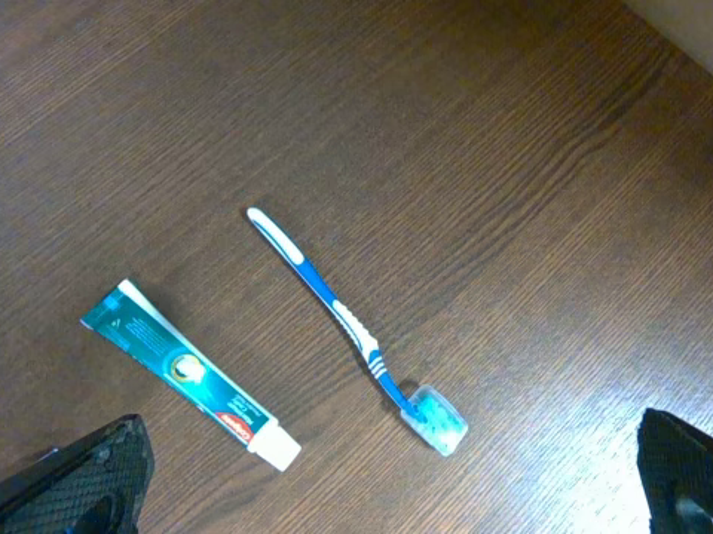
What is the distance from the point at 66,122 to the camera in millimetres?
329

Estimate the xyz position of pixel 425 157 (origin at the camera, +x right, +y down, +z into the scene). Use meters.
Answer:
(0.047, -0.074, 0.325)

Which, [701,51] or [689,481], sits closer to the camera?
[689,481]

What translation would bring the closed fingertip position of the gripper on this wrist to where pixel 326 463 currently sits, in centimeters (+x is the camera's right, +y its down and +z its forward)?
(-2.2, 7.8, 18.1)

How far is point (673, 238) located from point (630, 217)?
32 mm

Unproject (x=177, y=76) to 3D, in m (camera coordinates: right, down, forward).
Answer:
(-0.124, -0.133, 0.339)

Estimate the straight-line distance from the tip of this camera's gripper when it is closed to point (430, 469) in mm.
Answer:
202

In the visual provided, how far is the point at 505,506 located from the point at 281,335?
16.3cm

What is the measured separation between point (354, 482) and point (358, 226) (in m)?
0.15

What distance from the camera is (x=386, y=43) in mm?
349

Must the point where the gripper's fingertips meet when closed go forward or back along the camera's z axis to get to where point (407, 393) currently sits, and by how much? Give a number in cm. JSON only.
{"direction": "forward", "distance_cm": 19.1}

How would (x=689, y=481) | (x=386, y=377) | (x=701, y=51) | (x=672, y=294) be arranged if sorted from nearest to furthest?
(x=689, y=481) → (x=386, y=377) → (x=672, y=294) → (x=701, y=51)

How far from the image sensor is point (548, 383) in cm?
28.8

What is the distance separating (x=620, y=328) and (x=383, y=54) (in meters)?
0.25

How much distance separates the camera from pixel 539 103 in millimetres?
338

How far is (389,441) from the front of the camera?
27.9 centimetres

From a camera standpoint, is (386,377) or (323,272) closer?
(386,377)

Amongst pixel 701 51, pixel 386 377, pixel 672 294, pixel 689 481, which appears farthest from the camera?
pixel 701 51

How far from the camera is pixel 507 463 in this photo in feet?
0.91

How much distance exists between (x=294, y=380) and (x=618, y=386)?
0.648 feet

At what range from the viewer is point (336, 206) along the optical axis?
0.32 meters

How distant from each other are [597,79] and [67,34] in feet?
1.25

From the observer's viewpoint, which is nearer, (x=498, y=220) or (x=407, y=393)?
(x=407, y=393)

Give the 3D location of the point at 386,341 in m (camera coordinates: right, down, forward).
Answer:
(0.019, 0.046, 0.293)

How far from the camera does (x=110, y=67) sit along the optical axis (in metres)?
0.34

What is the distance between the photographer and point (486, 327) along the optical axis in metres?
0.30

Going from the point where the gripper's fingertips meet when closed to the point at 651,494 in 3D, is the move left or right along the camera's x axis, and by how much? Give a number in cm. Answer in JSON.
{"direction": "right", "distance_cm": 5.1}
